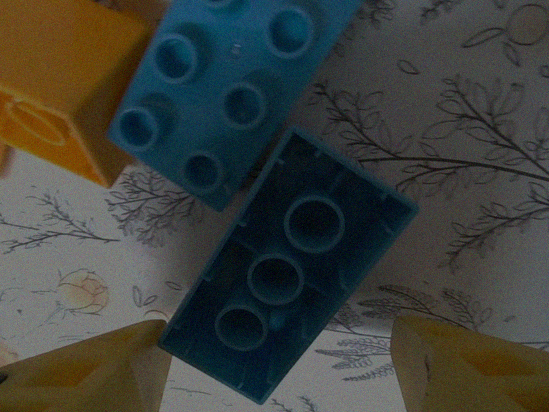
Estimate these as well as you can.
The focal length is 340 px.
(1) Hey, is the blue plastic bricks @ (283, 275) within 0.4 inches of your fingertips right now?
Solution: Nope.
